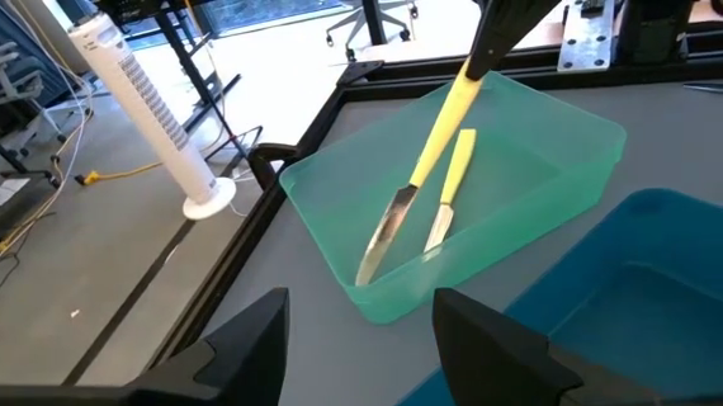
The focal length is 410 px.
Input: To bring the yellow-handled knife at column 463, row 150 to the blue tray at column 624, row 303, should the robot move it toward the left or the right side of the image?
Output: right
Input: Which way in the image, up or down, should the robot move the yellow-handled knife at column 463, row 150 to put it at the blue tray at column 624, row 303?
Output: down
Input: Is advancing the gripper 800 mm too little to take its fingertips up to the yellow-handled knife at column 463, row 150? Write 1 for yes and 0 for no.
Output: 0
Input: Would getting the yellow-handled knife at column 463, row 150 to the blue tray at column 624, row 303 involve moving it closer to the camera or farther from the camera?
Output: closer
